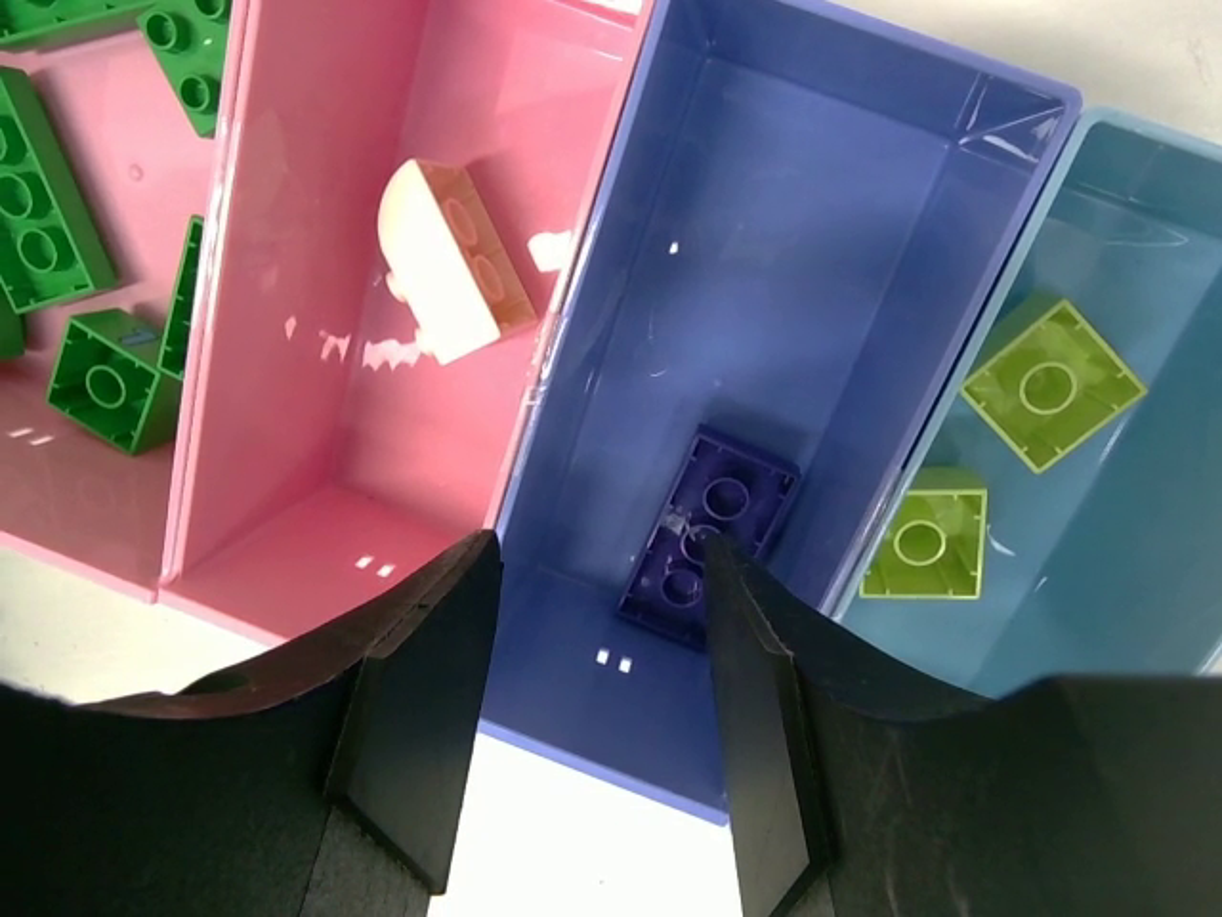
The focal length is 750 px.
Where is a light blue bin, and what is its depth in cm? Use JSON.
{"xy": [1146, 554], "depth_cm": 17.8}
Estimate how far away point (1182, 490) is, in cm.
17.4
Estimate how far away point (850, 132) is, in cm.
19.1
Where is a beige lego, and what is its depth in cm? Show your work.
Location: (455, 258)
Edges: (399, 169), (484, 346)
Size in the image = √((484 - 399)² + (346 - 169)²) = 196 px
Actual size ≈ 4.7 cm
Depth = focal length · actual size / size in the image = 750 · 4.7 / 196 = 18.0 cm
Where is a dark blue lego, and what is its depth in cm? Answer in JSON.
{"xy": [736, 488], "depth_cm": 21.5}
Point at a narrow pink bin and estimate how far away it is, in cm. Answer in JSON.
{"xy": [365, 518], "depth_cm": 23.7}
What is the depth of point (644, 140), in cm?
15.3
